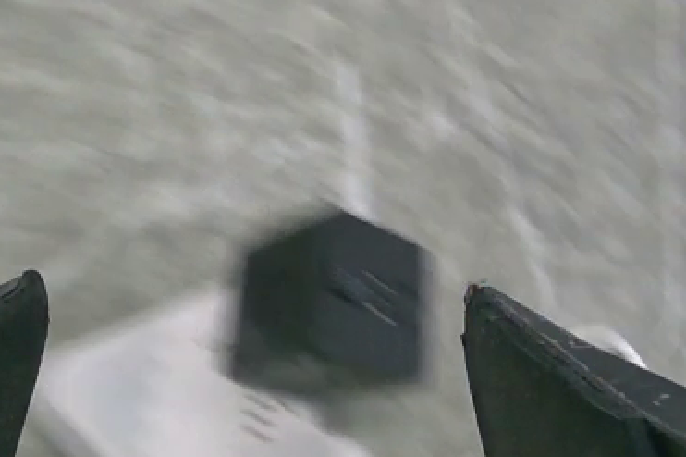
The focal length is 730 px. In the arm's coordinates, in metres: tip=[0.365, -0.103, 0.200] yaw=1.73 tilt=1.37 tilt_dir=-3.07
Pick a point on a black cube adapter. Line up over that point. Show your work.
Black cube adapter: pixel (331, 300)
Spot straight below the gripper: (113, 416)
Gap right in the image ≈ 0.064 m
Gap up in the image ≈ 0.038 m
Image right, in the arm's axes = (cos(yaw), sin(yaw)) = (cos(1.73), sin(1.73)) = (-0.159, 0.987)
Image up, in the arm's axes = (-sin(yaw), cos(yaw)) = (-0.987, -0.159)
Move = gap right · image right + gap up · image up = 0.064 · (-0.159, 0.987) + 0.038 · (-0.987, -0.159) = (-0.048, 0.057) m
New position = tip + move = (0.365, -0.103) + (-0.048, 0.057) = (0.317, -0.046) m
Length of the move = √((-0.048)² + 0.057²) = 0.075 m
Lined up already (within 0.02 m)? 0.075 ≥ 0.02, so no
